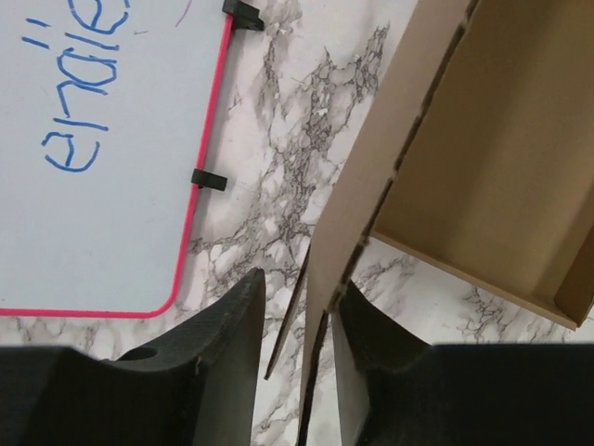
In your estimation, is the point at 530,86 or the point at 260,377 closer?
the point at 530,86

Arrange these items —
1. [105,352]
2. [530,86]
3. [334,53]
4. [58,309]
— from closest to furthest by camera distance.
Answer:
[530,86], [58,309], [334,53], [105,352]

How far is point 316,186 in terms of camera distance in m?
0.359

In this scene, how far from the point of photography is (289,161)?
0.367 m

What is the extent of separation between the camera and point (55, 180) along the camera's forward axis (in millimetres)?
314

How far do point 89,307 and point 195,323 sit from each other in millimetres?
290

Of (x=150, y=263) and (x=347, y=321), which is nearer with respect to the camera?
(x=347, y=321)

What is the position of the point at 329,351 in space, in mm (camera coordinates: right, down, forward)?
(29, 113, 351)

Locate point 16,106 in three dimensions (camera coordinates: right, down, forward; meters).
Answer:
(-0.200, -0.083, 0.295)

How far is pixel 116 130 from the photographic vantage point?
0.329 meters

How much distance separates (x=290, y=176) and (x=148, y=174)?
0.121 metres

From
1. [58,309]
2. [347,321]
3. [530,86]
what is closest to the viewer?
[347,321]

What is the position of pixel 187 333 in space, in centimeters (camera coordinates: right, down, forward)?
(-2.4, 2.4, 8.8)

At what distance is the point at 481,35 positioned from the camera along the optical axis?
0.317m

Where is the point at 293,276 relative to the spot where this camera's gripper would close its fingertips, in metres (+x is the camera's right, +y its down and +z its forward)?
(-0.003, 0.028, 0.215)

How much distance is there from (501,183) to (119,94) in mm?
311

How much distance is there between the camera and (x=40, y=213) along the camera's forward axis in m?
0.313

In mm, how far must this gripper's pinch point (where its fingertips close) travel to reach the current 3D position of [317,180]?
218

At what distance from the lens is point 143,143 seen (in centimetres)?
34.0

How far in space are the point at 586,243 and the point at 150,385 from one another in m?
0.335

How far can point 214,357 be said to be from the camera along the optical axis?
0.072 meters

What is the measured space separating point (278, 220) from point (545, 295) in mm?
227

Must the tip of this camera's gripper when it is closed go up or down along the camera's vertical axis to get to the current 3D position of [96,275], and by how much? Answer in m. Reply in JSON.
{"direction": "down", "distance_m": 0.023}

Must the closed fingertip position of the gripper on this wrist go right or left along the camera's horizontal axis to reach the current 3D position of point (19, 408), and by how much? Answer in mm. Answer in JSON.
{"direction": "left", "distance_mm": 22}

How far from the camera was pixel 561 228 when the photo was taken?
29.6 cm

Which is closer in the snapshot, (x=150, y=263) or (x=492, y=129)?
(x=492, y=129)

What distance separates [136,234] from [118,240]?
0.015 metres
